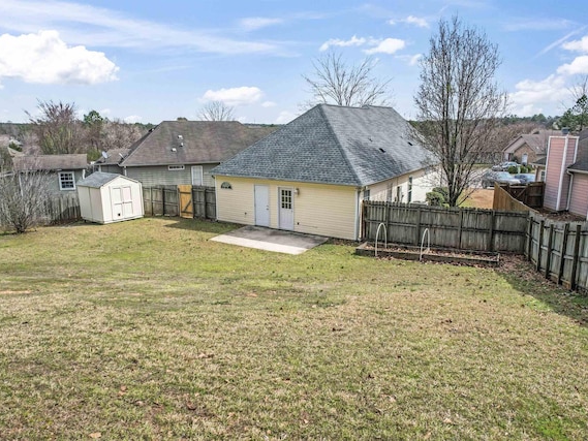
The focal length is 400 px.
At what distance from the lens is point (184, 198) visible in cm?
2285

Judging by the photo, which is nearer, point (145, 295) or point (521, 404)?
point (521, 404)

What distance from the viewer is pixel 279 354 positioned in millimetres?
6016

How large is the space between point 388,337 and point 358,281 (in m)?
4.90

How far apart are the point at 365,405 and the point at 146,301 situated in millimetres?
5645

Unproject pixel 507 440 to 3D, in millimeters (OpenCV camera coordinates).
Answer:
(2285, 2351, 4257)

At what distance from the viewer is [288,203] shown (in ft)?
62.4

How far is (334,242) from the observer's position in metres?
17.3

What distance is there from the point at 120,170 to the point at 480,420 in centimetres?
3331

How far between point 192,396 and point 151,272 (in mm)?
8304

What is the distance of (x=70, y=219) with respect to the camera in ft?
73.5

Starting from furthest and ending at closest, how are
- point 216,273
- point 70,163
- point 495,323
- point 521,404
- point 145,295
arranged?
1. point 70,163
2. point 216,273
3. point 145,295
4. point 495,323
5. point 521,404

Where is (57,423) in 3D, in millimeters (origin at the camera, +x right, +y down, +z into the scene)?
(-2498, 2148, 4200)

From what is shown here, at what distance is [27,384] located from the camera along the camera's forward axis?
491cm

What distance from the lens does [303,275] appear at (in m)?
12.3

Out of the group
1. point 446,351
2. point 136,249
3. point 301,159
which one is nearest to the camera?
point 446,351

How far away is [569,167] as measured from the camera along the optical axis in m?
20.8

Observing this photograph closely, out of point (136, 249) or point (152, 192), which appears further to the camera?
point (152, 192)

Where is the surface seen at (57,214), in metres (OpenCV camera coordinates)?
(-13.05, -0.35, 21.95)

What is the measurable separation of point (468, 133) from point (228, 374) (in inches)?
690

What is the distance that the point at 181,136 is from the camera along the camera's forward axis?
33362 mm

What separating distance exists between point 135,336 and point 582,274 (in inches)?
406

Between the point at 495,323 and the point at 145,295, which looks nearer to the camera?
the point at 495,323
